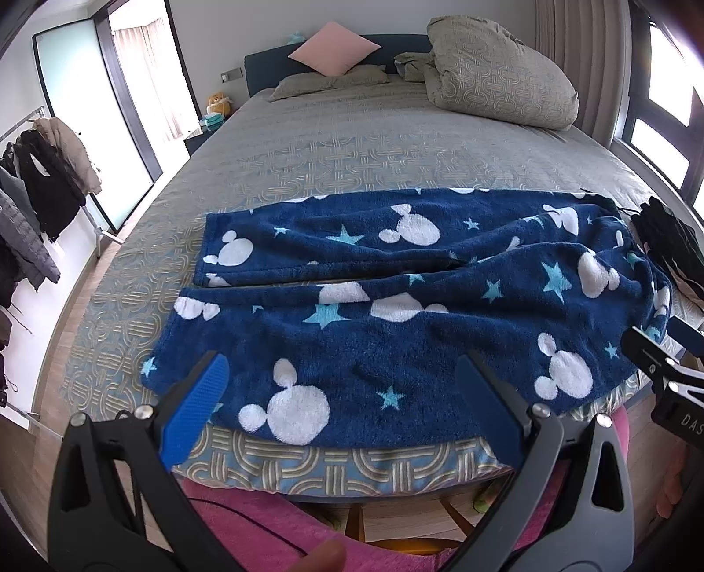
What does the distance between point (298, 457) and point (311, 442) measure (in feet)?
0.078

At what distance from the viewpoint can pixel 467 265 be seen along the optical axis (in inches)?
11.19

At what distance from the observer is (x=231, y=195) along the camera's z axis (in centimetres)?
53.1

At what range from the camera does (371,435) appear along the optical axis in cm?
20.4

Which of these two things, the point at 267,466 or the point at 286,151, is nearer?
the point at 267,466

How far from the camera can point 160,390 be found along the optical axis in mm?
239

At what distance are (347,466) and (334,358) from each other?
10.6cm

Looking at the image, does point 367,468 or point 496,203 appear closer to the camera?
point 367,468

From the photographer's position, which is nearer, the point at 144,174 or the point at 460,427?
the point at 460,427

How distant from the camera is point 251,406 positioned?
9.16 inches

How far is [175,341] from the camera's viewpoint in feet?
0.922

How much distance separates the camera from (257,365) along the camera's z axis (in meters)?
0.262

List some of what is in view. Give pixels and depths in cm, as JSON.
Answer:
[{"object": "unfolded pants", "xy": [396, 308], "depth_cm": 28.6}, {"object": "bed", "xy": [352, 145], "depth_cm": 61.9}]

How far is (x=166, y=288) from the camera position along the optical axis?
36.9 cm

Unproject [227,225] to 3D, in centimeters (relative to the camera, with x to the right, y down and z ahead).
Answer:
(-19.7, -9.2, 42.7)

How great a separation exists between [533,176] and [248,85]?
1830mm

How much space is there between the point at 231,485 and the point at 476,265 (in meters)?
0.348

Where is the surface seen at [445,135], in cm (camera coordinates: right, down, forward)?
(28.6, -40.0, 63.7)
